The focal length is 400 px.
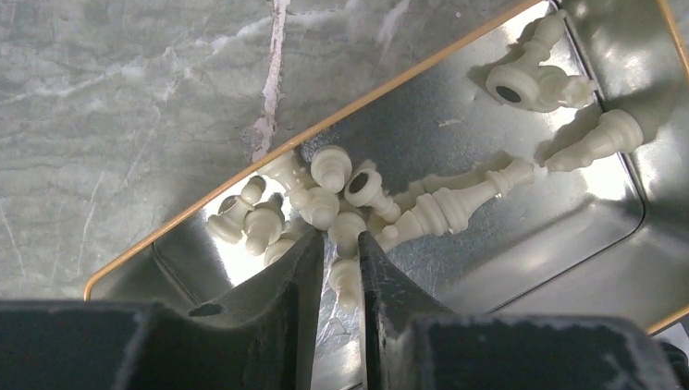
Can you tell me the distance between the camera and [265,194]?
161 millimetres

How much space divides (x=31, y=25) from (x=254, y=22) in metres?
0.08

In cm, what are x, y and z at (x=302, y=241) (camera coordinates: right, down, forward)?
(-1.3, 1.5, 12.9)

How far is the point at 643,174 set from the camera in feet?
0.51

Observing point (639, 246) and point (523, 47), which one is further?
point (639, 246)

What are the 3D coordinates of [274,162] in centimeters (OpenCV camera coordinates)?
(-2.5, -1.2, 14.6)

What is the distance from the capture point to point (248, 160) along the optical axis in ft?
0.54

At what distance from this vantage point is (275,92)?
0.16 meters

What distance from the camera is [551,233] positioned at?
0.17 meters

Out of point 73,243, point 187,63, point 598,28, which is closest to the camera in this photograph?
point 598,28

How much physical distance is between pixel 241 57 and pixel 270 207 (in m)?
0.06

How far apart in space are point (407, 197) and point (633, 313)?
0.09 meters

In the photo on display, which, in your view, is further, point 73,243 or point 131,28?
point 73,243

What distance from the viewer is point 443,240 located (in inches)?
6.77

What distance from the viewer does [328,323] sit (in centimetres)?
18.4

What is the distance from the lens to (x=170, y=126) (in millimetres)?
160

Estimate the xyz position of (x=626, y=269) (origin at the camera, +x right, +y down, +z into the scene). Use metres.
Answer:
(0.117, 0.031, 0.161)

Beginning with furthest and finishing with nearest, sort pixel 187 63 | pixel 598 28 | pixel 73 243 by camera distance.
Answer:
1. pixel 73 243
2. pixel 187 63
3. pixel 598 28

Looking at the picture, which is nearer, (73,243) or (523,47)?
(523,47)

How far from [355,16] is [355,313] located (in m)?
0.13

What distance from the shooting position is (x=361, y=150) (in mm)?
159

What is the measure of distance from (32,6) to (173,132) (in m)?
0.07

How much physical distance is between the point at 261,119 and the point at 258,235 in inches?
1.79
